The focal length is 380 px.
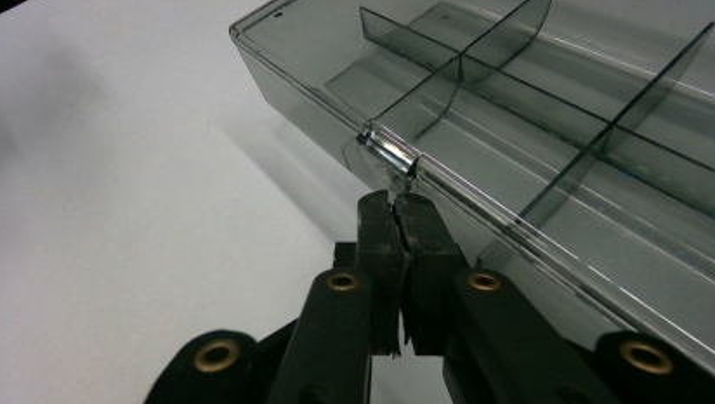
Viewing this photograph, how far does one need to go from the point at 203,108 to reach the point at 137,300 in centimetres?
10.5

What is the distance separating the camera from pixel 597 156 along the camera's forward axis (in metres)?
0.124

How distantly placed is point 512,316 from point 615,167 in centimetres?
9.6

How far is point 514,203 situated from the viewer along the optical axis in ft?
0.431

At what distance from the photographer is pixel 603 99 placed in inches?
5.84

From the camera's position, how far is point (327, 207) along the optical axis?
149mm

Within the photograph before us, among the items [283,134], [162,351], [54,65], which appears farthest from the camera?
[54,65]

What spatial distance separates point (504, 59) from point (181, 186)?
6.15 inches

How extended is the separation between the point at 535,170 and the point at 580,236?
2.9cm

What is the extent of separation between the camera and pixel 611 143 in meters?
0.123

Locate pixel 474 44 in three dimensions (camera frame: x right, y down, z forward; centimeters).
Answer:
(4.6, -6.2, 14.7)

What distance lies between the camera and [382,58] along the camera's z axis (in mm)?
187

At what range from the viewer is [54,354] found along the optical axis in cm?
13.7

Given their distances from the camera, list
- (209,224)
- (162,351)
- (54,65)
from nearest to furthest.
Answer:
(162,351) < (209,224) < (54,65)

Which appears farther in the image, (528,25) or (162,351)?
(528,25)

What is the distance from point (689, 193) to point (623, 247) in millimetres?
29

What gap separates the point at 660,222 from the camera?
0.118m

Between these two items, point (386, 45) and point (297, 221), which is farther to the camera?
point (386, 45)

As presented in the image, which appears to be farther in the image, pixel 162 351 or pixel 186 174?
pixel 186 174

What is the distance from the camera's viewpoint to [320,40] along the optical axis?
0.556 ft

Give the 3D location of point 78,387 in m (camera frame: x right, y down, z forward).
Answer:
(-0.095, 0.063, 0.128)

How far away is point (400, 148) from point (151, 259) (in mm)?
116

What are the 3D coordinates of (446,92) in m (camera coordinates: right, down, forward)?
(0.036, -0.045, 0.153)
